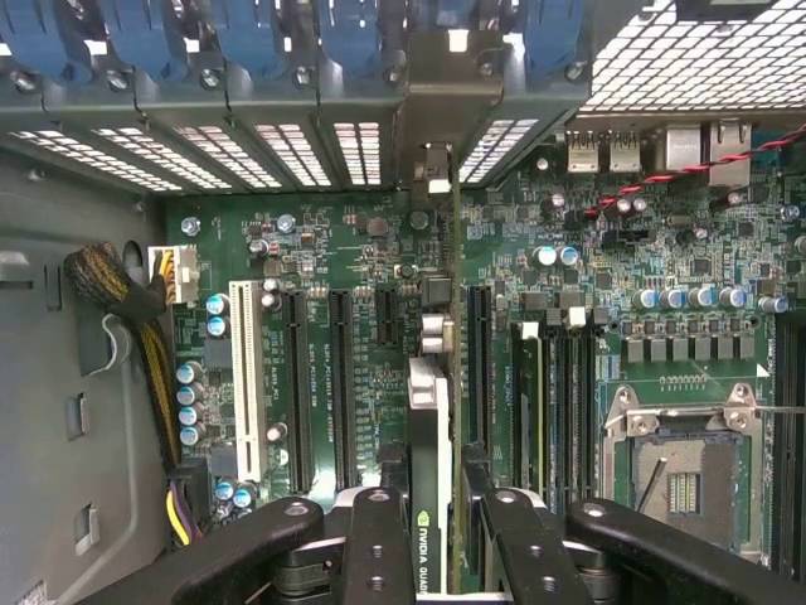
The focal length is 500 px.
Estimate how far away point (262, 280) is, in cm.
21.8
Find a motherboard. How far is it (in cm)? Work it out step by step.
Position in the image: (606, 345)
Opposite edges: (174, 325), (792, 360)
Span in pixels = sqrt((792 - 174)^2 + (360 - 325)^2) = 619 px
True span ≈ 28.2 cm
Depth = focal length * true span / span in pixels = 500 * 28.2 / 619 = 22.8 cm
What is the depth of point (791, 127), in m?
0.205
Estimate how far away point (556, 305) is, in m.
0.223
